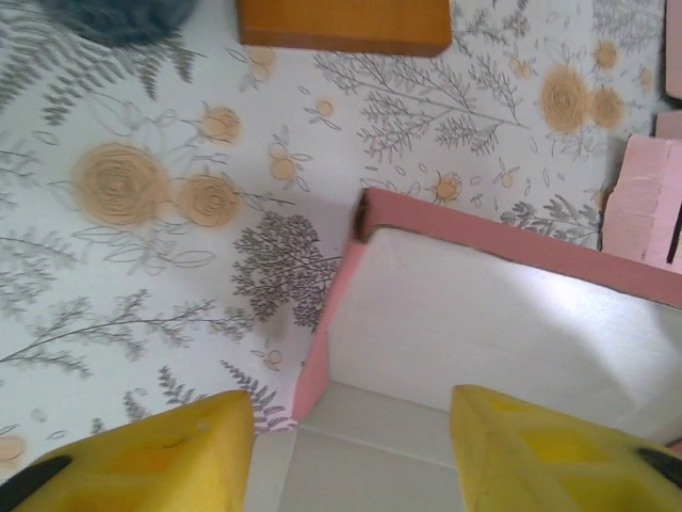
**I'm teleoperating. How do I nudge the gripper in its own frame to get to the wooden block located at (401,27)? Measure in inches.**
The fingertips will meet the wooden block located at (401,27) after a gripper-frame move of 1.1 inches right, 3.4 inches up and 7.5 inches forward.

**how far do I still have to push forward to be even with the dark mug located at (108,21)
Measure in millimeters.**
The approach depth from the fingertips to the dark mug located at (108,21) is about 125 millimeters.

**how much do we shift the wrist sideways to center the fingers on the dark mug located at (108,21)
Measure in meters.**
Laterally, the dark mug located at (108,21) lies away from the gripper tips by 0.100 meters left.

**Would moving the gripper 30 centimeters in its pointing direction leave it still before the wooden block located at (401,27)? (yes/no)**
no

